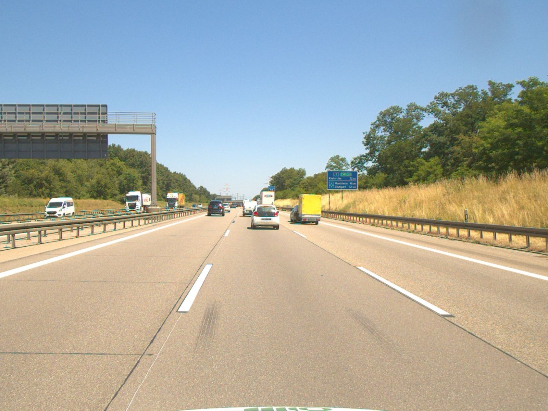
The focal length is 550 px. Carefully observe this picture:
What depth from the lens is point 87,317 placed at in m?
7.09

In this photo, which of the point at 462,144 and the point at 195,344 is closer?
the point at 195,344

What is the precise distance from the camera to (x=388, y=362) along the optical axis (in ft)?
17.4

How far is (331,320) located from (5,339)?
3.90 metres

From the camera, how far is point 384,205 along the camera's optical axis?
5096 centimetres

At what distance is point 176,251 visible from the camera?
53.5 feet

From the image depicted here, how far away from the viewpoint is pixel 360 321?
7183 millimetres

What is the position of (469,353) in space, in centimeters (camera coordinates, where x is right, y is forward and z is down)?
(198, 567, 143)

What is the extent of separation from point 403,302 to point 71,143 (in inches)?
1757

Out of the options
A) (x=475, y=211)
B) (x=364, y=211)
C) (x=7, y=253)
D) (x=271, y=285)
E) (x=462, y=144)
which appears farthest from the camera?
(x=462, y=144)

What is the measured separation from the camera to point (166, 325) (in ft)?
22.0

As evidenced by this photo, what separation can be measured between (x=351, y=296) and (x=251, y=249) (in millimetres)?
9054

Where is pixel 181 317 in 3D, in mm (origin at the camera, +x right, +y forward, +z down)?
(-1203, 7121, 1382)

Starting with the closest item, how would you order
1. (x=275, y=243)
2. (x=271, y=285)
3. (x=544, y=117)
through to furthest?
(x=271, y=285) → (x=275, y=243) → (x=544, y=117)

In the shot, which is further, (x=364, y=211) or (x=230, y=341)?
(x=364, y=211)

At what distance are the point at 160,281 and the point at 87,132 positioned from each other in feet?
131

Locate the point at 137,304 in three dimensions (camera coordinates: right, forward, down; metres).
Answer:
(-1.98, 7.97, 1.37)

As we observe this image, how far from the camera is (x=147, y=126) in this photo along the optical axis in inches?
1859

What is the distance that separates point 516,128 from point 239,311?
135ft

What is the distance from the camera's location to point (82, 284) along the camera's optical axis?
9677 millimetres

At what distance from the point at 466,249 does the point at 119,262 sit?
477 inches

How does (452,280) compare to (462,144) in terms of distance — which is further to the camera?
(462,144)

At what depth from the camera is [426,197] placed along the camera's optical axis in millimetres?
41834
